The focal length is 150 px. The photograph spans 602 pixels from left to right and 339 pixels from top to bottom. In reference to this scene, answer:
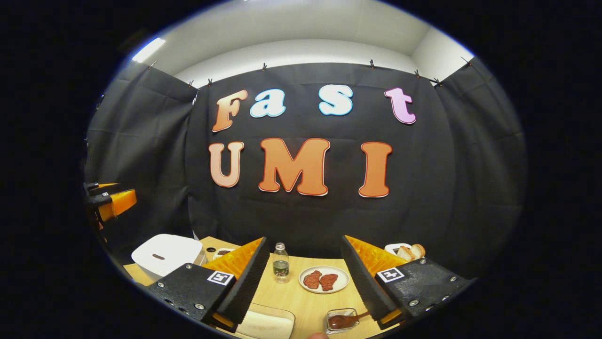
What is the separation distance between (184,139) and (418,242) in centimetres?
175.4

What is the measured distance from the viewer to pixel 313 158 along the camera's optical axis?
71.9cm

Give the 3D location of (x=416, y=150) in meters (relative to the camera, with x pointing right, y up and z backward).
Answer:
(0.615, 0.132, -0.631)

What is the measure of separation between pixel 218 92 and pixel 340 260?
143.9 cm

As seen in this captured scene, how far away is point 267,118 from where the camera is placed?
0.770 m

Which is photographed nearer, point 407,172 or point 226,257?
point 226,257

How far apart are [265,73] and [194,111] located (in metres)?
0.637

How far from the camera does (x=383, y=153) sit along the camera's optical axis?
2.194 feet

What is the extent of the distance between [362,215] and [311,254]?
370 mm

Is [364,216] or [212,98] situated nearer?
[364,216]

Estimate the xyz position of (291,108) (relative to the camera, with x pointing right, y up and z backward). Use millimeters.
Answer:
(-57, 388, -747)

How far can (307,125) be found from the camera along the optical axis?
0.731m

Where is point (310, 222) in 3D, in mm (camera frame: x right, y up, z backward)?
(41, -290, -720)

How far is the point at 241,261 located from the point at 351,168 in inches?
26.44

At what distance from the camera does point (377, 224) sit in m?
0.654

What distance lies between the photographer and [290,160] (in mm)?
740

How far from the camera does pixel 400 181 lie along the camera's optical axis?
25.42 inches

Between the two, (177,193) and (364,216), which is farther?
(177,193)

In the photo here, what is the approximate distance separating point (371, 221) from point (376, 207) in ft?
0.263

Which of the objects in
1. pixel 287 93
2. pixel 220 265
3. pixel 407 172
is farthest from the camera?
pixel 287 93

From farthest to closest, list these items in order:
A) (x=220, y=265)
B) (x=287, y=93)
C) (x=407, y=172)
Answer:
(x=287, y=93) → (x=407, y=172) → (x=220, y=265)

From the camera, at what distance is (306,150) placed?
726mm

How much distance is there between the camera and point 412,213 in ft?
2.026
